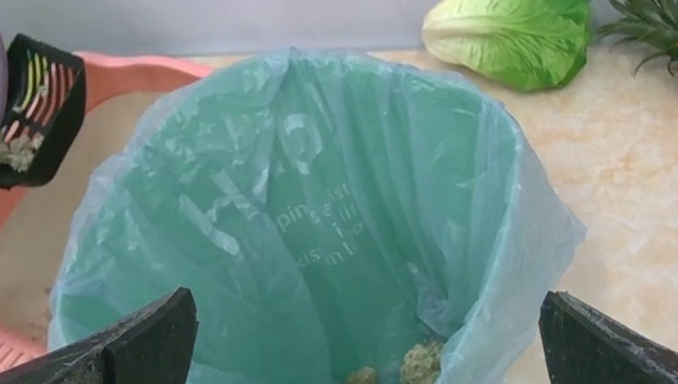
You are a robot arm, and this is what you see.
Find the distance between the point at <474, 311> and the camera. Give it in centimeters. No need to be exact. Number only. Answer: 24
i need the depth for the point at <93, 122>
Give it in centimeters. No need to be exact. Number only. Answer: 68
When you look at this photo, can you tell me which of the two, the point at <43, 218> or the point at <330, 275>, is positioned farther away from the camera that took it? Answer: point at <43, 218>
Depth ordering question: the point at <524, 223> in front of the point at <183, 189> relative to the camera? Answer: yep
What's the as-the-crow-flies distance from the point at <183, 189> to the point at <43, 218>? Give it in centimeters. No need to be exact. Number only. Answer: 37
Estimate the distance between the camera and the point at <351, 271>. Give it in centimeters. No need to be exact. Number only. Answer: 44
